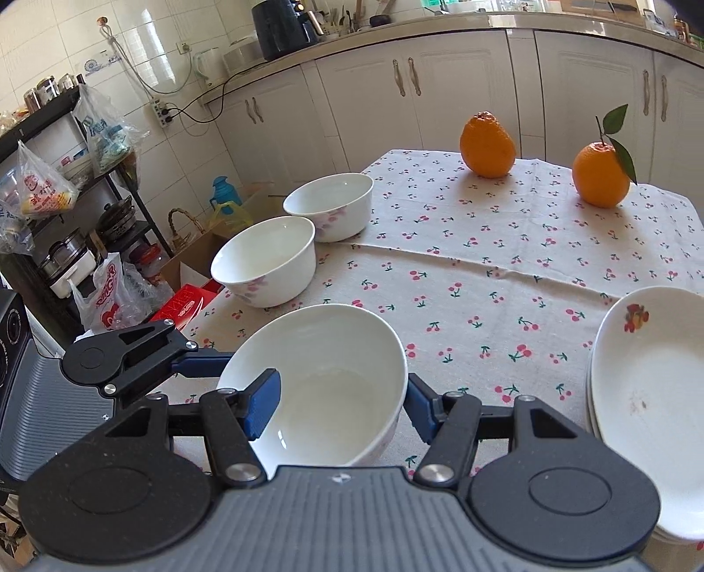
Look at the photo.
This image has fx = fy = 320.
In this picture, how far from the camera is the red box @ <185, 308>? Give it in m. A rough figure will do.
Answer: approximately 0.64 m
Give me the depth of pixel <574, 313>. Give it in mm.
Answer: approximately 218 mm
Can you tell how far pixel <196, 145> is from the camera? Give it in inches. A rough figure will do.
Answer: approximately 62 in
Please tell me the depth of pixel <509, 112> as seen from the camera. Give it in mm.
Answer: approximately 803 mm
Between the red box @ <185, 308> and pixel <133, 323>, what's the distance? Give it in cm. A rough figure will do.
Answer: approximately 52 cm
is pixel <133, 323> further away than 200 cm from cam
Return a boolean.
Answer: false
